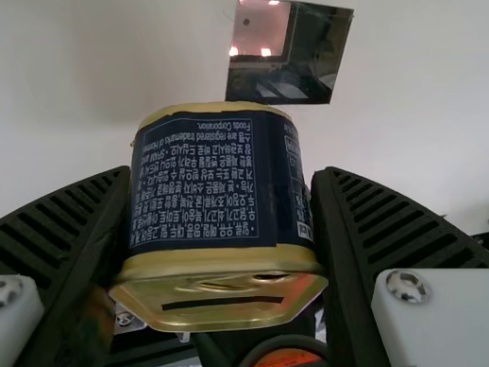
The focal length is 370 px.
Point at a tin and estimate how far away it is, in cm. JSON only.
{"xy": [216, 180], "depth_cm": 9.7}
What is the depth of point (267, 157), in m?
0.102
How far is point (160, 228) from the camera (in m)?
0.091
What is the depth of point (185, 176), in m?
0.097
